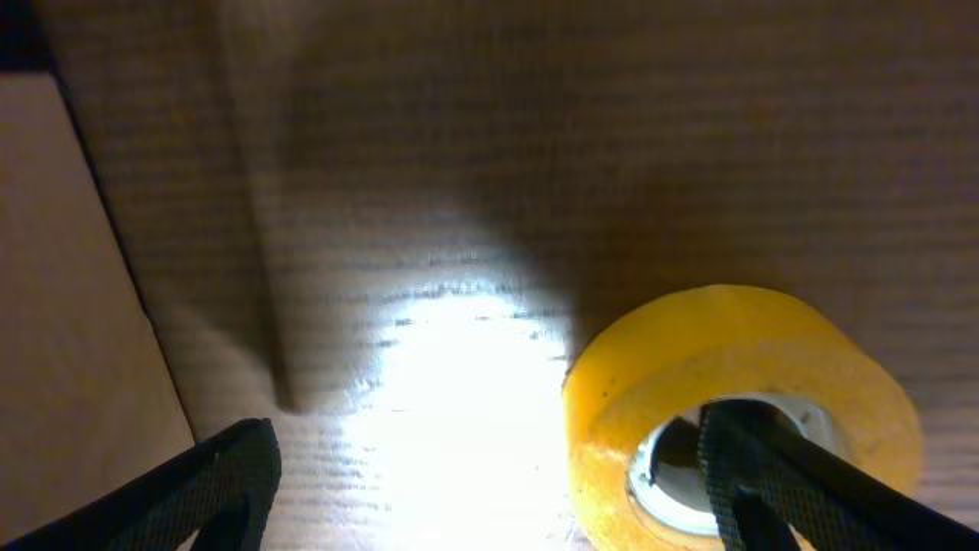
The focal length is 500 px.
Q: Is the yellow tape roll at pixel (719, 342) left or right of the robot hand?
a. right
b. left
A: a
